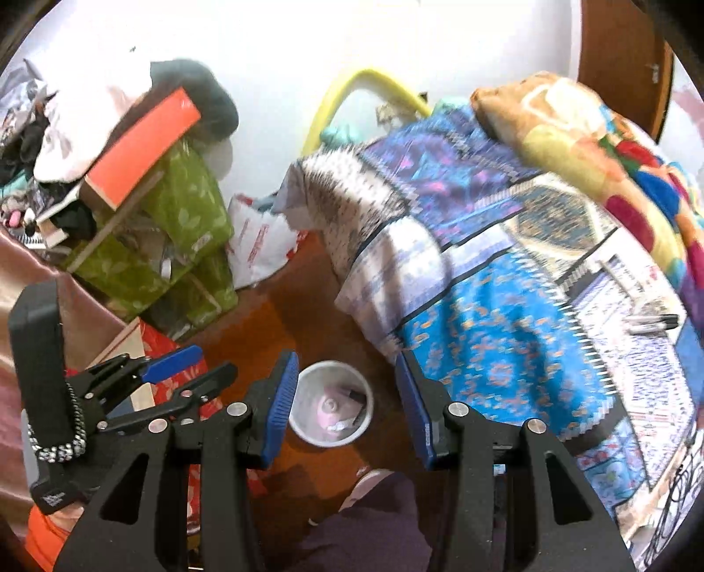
camera to the spot at (119,318) distance pls
Report lengths in centimeters.

57.0

how far away is the spot at (244,365) from the camera in this shot
Report lengths in centimeters.

81.2

What's the camera depth reading for the spot at (240,97) in centimeters?

73.1

Estimate depth: the spot at (280,276). Report lengths in centimeters.

96.3

